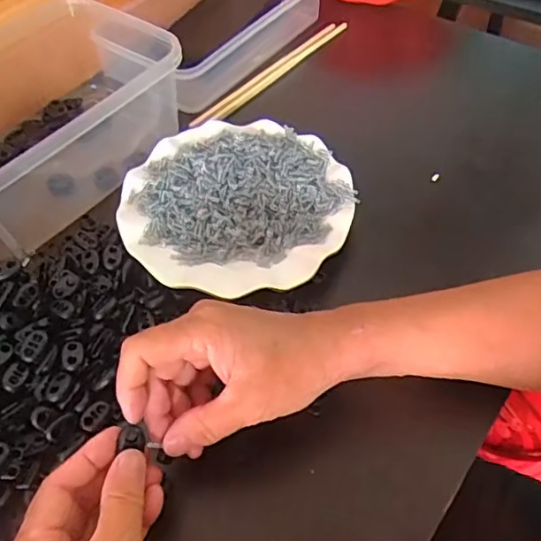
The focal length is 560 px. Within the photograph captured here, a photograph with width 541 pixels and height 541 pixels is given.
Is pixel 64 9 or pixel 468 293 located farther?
pixel 64 9

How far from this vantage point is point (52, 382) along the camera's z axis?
360 millimetres

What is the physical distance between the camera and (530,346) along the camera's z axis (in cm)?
33.0

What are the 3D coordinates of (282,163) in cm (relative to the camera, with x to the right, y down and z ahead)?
(1.0, -8.9, 46.7)

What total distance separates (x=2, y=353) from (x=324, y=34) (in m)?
0.484

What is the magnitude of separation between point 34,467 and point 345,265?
0.254 metres

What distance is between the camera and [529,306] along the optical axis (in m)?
0.339

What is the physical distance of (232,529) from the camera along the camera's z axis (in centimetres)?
36.4

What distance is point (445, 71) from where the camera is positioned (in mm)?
637

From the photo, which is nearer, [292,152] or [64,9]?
[292,152]

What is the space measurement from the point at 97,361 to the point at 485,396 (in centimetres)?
25.1

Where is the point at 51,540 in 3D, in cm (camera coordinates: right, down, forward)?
(-10.2, 12.6, 26.2)

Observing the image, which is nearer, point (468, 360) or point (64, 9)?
point (468, 360)

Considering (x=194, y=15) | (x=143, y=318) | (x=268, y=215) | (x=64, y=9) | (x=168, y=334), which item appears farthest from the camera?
(x=194, y=15)

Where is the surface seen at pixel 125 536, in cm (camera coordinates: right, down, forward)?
(-6.7, 12.4, 26.1)

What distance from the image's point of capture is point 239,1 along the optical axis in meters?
0.719

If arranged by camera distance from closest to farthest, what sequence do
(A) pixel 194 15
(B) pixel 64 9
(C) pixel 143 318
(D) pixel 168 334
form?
(D) pixel 168 334 → (C) pixel 143 318 → (B) pixel 64 9 → (A) pixel 194 15

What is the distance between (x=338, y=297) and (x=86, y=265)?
19.0cm

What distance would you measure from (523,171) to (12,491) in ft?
1.577

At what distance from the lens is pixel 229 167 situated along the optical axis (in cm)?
46.5

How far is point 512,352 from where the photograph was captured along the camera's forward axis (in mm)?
331

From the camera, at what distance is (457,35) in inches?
24.67

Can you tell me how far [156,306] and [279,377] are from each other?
14.0 centimetres
